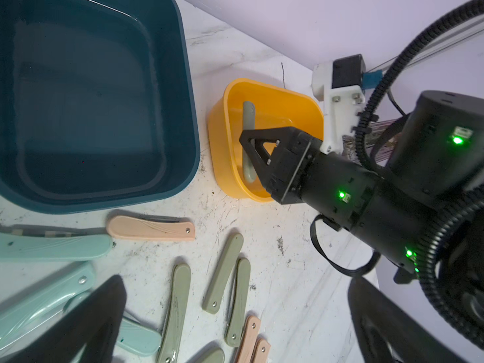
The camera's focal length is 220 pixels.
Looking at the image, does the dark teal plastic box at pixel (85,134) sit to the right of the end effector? nope
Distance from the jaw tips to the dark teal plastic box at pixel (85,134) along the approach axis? 15.8 centimeters forward.
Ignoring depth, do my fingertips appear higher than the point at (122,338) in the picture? Yep.
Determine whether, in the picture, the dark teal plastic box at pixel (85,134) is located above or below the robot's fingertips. Above.
